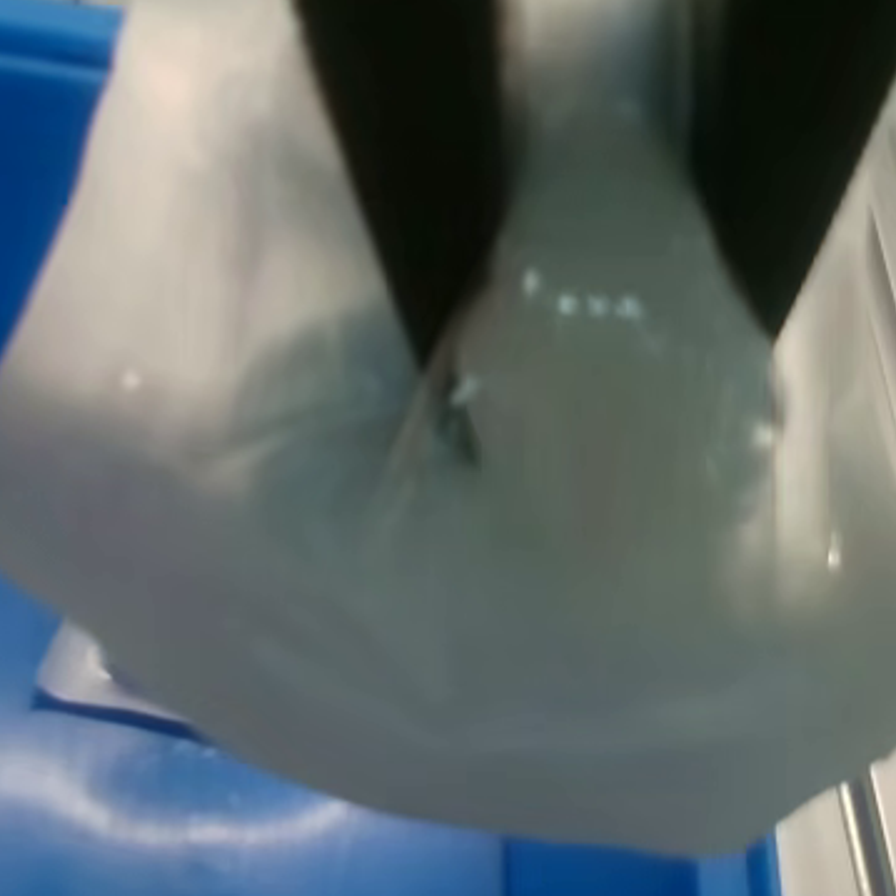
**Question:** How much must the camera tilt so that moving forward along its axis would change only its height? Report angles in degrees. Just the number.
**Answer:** 29

